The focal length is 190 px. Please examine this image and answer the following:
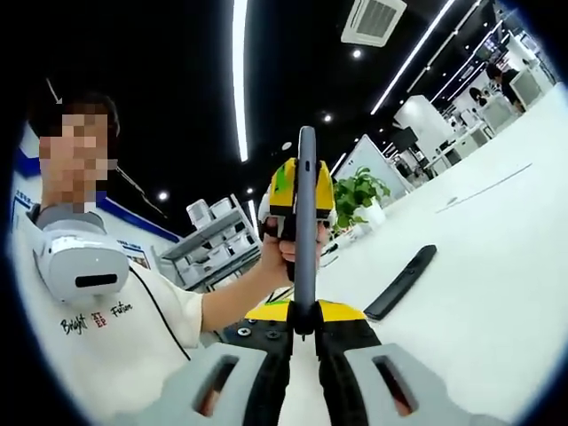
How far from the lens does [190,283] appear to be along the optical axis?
2279 millimetres

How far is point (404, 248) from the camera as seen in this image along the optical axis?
1.180 ft

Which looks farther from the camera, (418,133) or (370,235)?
(418,133)

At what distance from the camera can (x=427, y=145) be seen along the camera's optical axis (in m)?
4.269

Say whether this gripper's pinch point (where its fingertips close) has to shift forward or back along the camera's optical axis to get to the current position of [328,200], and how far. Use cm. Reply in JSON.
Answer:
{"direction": "forward", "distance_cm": 3.1}

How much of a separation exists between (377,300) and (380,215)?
70.2cm

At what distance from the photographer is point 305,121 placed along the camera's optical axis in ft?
11.312

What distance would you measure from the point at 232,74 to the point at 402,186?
193.3cm

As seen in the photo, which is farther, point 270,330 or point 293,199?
point 293,199

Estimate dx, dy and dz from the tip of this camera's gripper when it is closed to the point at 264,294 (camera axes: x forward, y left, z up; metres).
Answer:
(0.181, 0.075, -0.081)

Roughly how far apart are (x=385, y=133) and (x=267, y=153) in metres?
3.939

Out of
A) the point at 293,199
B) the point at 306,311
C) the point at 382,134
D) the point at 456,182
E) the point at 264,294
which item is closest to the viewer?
the point at 306,311

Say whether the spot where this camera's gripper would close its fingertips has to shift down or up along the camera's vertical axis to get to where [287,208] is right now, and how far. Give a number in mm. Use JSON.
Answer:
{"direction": "up", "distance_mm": 64}

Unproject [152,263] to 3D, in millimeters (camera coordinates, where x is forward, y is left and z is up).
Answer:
(1766, 1871, -576)

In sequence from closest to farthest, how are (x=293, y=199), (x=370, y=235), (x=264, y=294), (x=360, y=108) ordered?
(x=293, y=199) → (x=264, y=294) → (x=370, y=235) → (x=360, y=108)

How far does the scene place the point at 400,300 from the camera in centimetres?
19.9

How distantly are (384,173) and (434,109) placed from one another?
16.537ft

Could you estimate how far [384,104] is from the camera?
4.254 metres

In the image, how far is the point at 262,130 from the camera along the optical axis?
3.059 meters

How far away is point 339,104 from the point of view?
343.1cm

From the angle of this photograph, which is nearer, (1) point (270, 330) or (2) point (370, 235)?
(1) point (270, 330)

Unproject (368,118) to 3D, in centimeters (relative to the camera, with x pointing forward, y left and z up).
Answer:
(454.9, -195.3, 282.7)

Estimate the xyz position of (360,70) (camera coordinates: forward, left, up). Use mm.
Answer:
(2630, -1161, 2825)

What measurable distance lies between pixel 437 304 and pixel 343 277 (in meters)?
0.339

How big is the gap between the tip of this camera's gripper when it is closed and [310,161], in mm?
97

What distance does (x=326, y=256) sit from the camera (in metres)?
1.040

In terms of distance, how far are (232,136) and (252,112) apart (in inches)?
21.71
